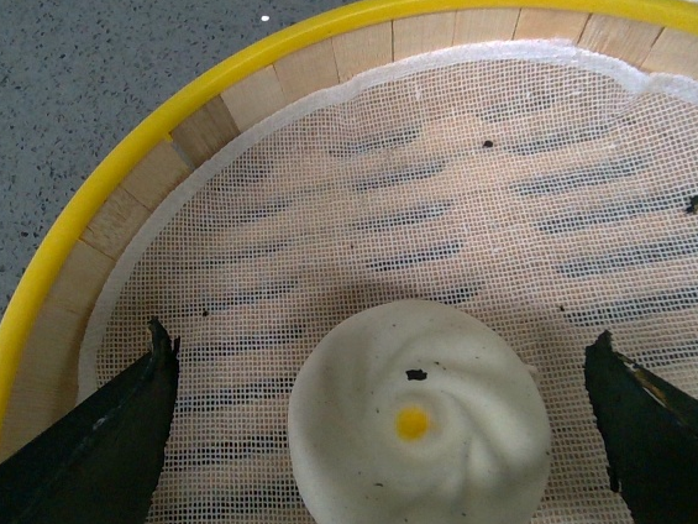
the off-white bun at 465,483 left or right of hand ... Right.
estimated depth of the off-white bun at 465,483 ... 91 mm.
